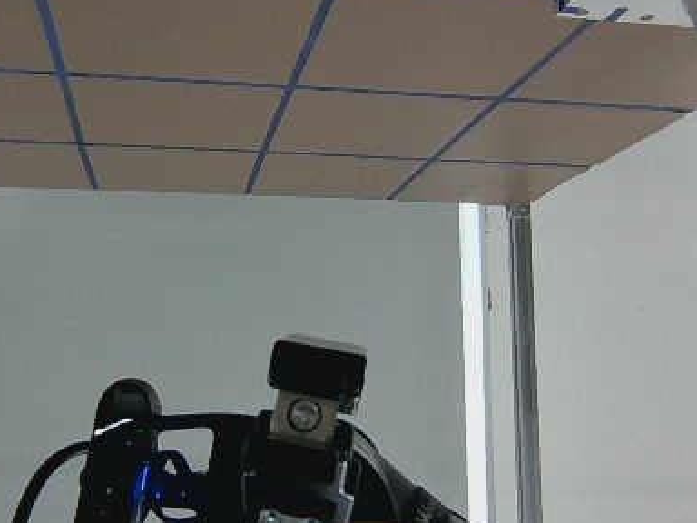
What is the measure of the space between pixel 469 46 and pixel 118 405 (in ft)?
1.93

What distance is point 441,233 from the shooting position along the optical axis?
248.6 cm

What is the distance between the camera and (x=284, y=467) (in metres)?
0.31

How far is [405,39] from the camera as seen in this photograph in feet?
2.65

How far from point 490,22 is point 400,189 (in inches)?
23.94

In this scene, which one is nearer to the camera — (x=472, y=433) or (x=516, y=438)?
(x=516, y=438)

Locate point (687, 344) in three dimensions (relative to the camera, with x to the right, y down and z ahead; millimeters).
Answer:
(1025, 252, 2593)

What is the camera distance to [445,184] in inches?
52.89

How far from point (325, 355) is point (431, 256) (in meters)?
2.18

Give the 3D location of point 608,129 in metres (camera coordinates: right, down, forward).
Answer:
(0.330, -0.167, 1.093)

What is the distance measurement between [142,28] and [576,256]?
2.02 metres

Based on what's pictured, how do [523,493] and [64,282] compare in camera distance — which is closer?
[523,493]

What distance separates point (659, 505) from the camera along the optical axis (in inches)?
99.47

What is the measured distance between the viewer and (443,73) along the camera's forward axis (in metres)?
0.90

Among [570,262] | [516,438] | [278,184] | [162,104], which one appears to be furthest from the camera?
[570,262]

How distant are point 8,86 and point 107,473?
2.185ft

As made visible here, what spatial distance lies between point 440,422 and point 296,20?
71.93 inches

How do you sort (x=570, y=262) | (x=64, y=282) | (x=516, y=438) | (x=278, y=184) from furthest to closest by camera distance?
(x=570, y=262) → (x=64, y=282) → (x=516, y=438) → (x=278, y=184)

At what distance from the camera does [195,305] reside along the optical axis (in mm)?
2346

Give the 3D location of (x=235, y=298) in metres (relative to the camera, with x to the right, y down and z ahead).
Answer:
(-0.322, 0.106, 2.367)

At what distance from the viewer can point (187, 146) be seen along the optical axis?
43.79 inches

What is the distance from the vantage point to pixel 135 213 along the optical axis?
92.44 inches

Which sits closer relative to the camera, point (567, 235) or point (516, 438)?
point (516, 438)
